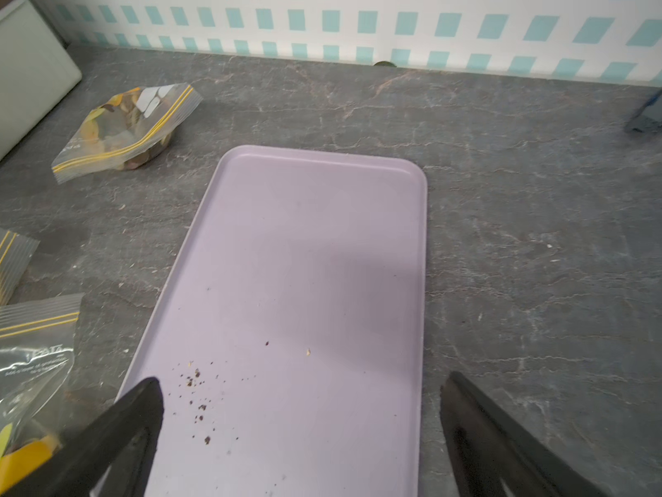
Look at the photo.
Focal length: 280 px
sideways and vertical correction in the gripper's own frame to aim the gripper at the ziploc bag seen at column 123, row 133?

223 mm to the left, then 43 mm up

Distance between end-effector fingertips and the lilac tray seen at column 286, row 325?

About 194 mm

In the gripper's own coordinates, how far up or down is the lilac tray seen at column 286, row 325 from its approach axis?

113 mm down

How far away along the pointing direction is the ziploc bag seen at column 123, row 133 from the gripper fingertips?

About 306 mm

